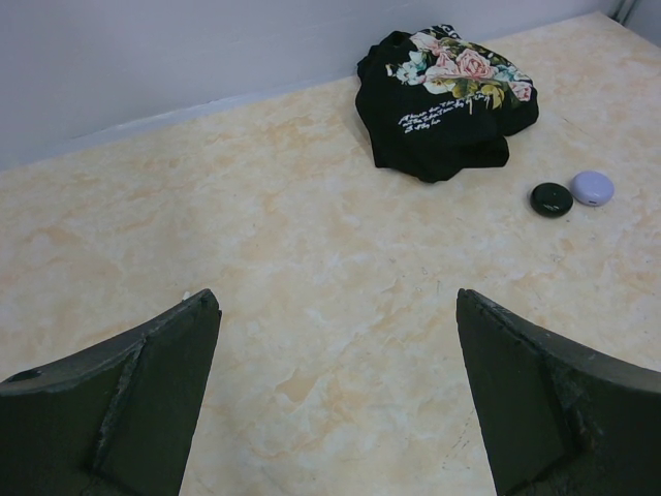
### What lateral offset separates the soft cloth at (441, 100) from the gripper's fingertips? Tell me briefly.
13.2 cm to the right, roughly.

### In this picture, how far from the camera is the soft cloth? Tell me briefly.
52.1 cm from the camera.

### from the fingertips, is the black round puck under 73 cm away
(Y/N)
Y

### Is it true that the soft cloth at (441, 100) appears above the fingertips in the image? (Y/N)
Y.

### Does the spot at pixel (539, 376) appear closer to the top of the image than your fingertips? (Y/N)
N.

